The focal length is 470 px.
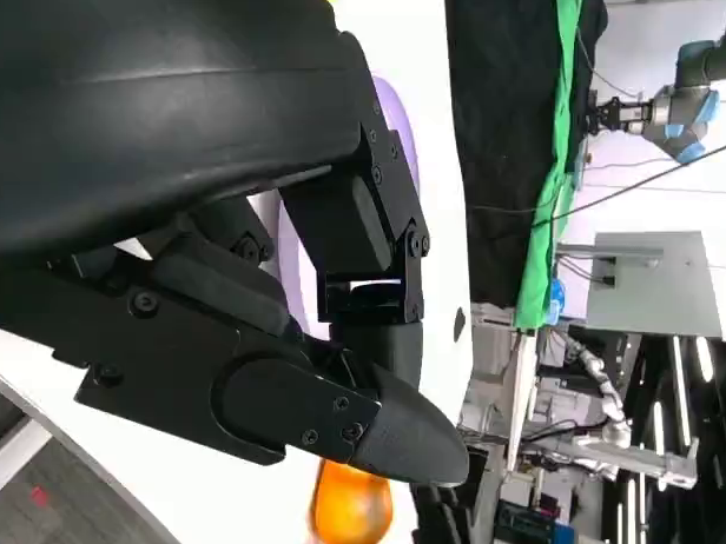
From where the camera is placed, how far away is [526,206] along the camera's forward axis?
971mm

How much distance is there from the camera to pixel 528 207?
3.190ft

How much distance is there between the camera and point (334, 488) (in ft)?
1.227

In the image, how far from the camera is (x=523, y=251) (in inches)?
41.10

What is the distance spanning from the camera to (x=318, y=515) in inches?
14.25
